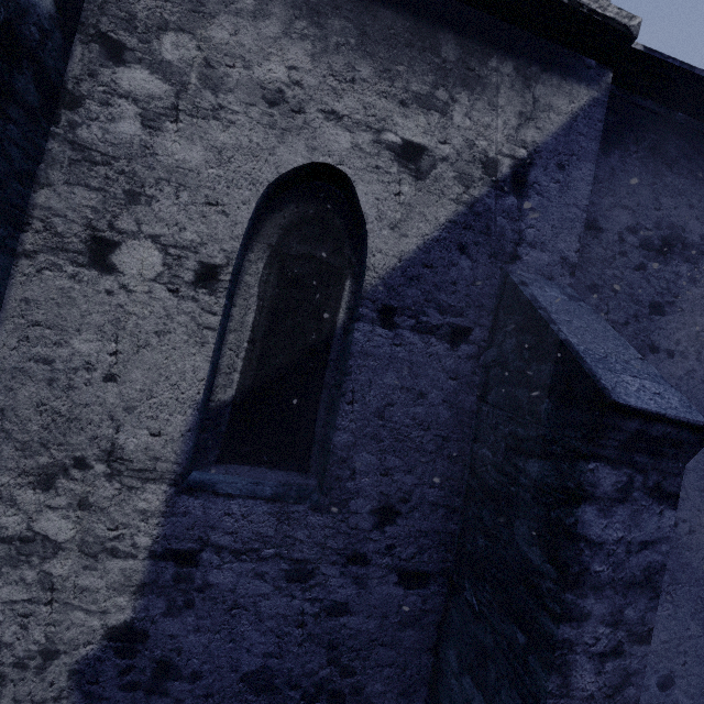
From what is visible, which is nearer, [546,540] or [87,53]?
[546,540]

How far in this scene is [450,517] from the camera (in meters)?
3.01

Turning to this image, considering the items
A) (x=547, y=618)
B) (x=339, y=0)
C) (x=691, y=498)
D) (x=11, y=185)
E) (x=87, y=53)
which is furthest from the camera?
(x=691, y=498)

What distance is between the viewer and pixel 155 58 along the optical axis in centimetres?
262

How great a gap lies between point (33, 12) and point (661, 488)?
4683 millimetres

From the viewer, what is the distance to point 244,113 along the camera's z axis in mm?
2732

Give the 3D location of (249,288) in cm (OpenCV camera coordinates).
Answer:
(-89, -55, 306)

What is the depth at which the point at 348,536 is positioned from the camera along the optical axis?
2.85 metres

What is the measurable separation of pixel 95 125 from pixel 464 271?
3.03 m

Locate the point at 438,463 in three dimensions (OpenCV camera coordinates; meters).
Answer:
(0.73, 0.95, 2.99)

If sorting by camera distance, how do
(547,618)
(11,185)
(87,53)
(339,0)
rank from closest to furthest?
(547,618)
(11,185)
(87,53)
(339,0)

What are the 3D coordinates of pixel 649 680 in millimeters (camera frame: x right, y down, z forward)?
(3233, 3567, 3824)

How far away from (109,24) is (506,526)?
4577 mm

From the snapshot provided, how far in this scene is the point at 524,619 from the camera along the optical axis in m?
2.13

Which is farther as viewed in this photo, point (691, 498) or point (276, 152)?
point (691, 498)

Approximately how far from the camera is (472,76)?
10.1ft

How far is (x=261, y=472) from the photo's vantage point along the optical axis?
3076 millimetres

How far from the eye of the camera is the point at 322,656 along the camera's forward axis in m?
2.80

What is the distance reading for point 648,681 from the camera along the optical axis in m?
3.82

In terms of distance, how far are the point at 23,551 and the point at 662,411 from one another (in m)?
4.11

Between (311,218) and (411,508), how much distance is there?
2664mm

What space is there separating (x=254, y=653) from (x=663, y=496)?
3013 mm

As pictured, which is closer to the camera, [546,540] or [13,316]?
[546,540]
